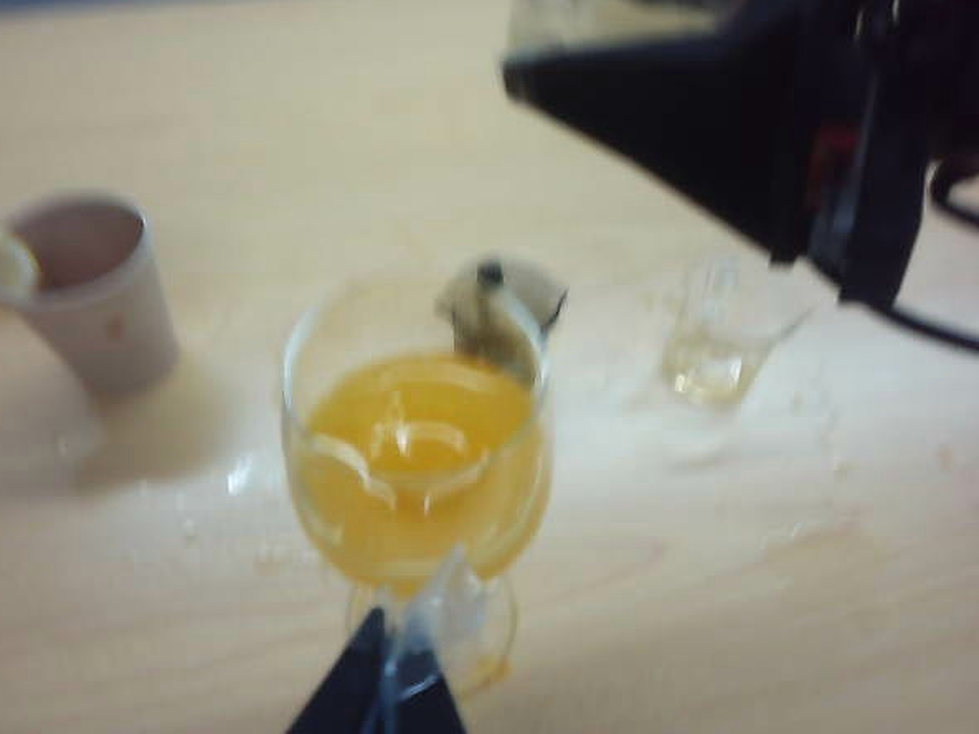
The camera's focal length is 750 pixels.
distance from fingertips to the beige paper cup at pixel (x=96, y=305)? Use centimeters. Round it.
30 cm
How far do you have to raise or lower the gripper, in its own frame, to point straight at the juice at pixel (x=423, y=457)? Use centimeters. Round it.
Down 5 cm
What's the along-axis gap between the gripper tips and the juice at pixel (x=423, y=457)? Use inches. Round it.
4 in
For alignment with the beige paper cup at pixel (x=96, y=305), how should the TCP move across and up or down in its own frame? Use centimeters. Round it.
Left 16 cm, down 7 cm
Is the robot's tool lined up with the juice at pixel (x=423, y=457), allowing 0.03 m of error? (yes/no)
No
